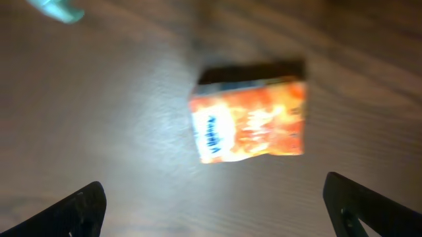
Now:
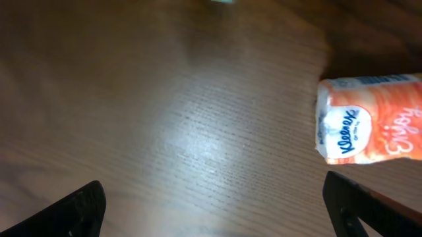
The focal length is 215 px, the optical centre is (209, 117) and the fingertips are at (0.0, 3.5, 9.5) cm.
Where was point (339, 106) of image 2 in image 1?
[199, 111]
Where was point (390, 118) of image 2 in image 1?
[245, 121]
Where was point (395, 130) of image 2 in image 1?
[251, 130]
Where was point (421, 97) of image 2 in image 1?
[264, 101]
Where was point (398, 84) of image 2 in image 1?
[245, 90]
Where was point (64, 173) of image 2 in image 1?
out of view
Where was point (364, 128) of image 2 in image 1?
[227, 130]
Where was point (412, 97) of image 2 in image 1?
[258, 101]
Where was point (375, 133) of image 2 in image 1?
[236, 135]
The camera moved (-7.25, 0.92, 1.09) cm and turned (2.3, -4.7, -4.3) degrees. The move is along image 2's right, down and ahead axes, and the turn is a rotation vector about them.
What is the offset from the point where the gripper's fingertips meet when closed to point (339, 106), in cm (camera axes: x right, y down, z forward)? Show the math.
In image 1: (199, 111)
Lens distortion: small
With the camera's turn undone = (199, 111) rotated by (-2.3, 4.7, 4.3) degrees = (217, 120)
Parallax in x = 217 - 339 = -122 px
Pixels from centre = 217 - 209 = 8 px
Depth = (focal length * move right - pixels from centre * move ahead) / parallax = (215 * (-7.25) - 8 * 1.09) / (-122) = (-1558.75 - 8.72) / (-122) = -1567.47 / (-122) = 12.8 cm
Right of the camera = (x - centre x) * depth / focal length = (339 - 209) * 12.8 / 215 = 7.7 cm
Down from the camera = (y - centre y) * depth / focal length = (106 - 117) * 12.8 / 215 = -0.7 cm
From the fingertips = (right, down, depth) - fingertips = (7.7, -0.7, 12.8) - (0.0, 3.5, 9.5) = (7.7, -4.2, 3.3) cm
Would the fingertips close on that exact spot? no
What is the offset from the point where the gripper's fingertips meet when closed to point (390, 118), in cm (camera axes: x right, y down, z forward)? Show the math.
In image 1: (245, 121)
Lens distortion: small
With the camera's turn undone = (245, 121) rotated by (-2.3, 4.7, 4.3) degrees = (263, 133)
Parallax in x = 263 - 390 = -127 px
Pixels from centre = 263 - 209 = 54 px
Depth = (focal length * move right - pixels from centre * move ahead) / parallax = (215 * (-7.25) - 54 * 1.09) / (-127) = (-1558.75 - 58.86) / (-127) = -1617.61 / (-127) = 12.7 cm
Right of the camera = (x - centre x) * depth / focal length = (390 - 209) * 12.7 / 215 = 10.7 cm
Down from the camera = (y - centre y) * depth / focal length = (118 - 117) * 12.7 / 215 = 0.1 cm
From the fingertips = (right, down, depth) - fingertips = (10.7, 0.1, 12.7) - (0.0, 3.5, 9.5) = (10.7, -3.4, 3.2) cm
Would the fingertips close on that exact spot? no
